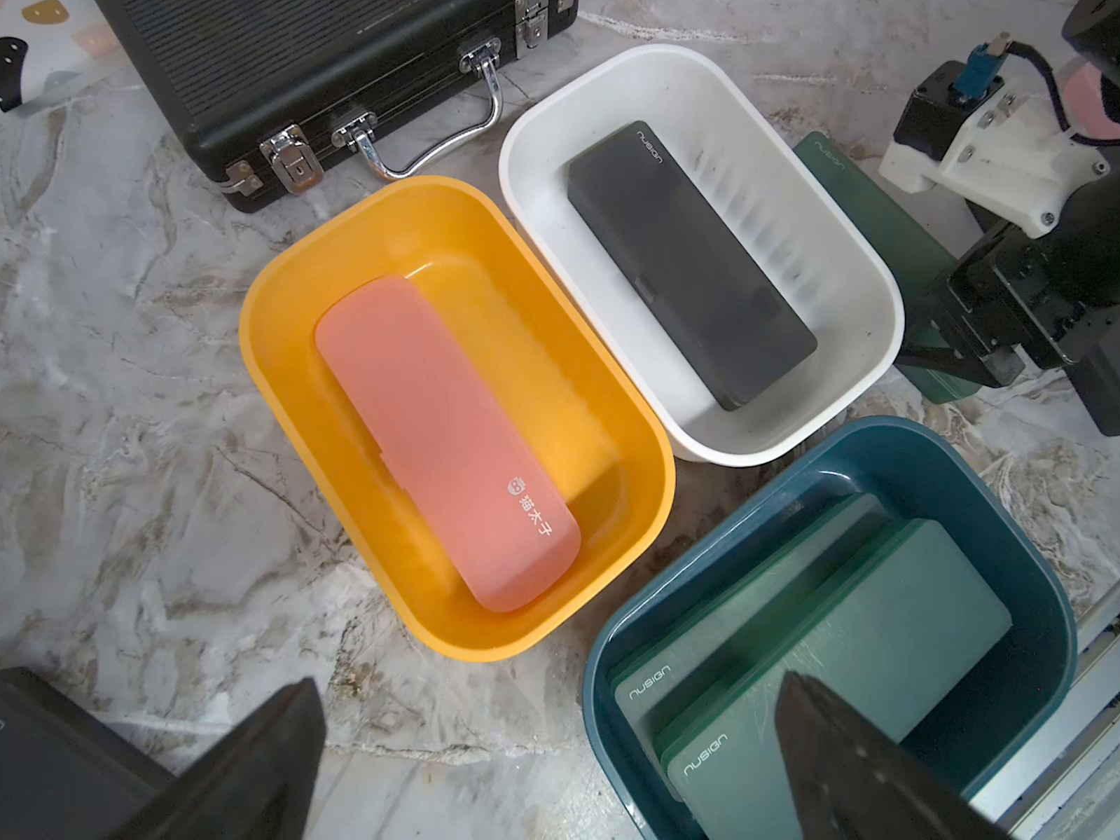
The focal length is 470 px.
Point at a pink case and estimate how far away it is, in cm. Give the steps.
Position in the image: (438, 451)
Edges: (394, 479), (501, 406)
Apparent span = √((501 - 394)² + (479 - 406)²) = 130 px
True span ≈ 7.7 cm
Distance = focal length × true span / apparent span = 470 × 7.7 / 130 = 27.8 cm
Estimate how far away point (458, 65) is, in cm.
33.6
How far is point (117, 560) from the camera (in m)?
0.29
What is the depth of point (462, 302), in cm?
32.8
